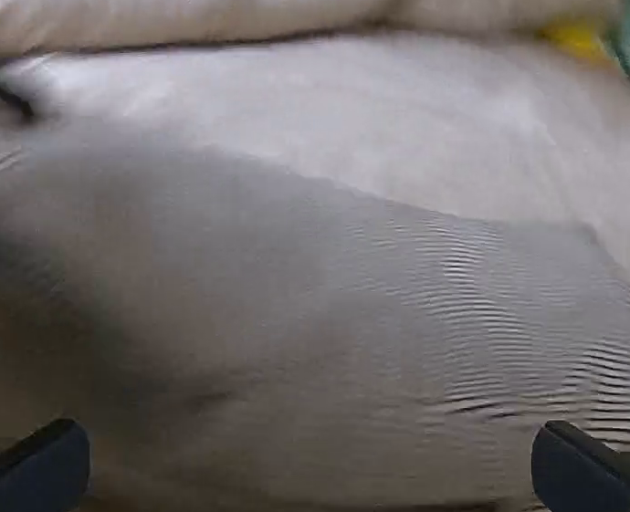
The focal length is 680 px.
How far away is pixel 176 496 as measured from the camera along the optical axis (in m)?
0.185

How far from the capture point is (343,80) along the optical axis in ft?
2.025

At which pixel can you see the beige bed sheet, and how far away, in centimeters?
(482, 105), 66.4 centimeters

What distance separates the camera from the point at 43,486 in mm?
100

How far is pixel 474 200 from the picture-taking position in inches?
17.85

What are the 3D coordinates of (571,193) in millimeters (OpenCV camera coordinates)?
(203, -50, 514)

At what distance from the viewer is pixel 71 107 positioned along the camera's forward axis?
0.411 metres

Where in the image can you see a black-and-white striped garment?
[345, 308]

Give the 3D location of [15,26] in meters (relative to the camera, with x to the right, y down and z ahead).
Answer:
(-0.217, -0.168, 0.443)

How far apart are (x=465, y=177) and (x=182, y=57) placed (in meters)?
0.260

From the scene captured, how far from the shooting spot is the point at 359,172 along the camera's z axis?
17.40 inches

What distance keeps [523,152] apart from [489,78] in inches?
9.88

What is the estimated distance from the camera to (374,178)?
0.440 meters

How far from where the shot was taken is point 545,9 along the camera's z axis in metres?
1.105
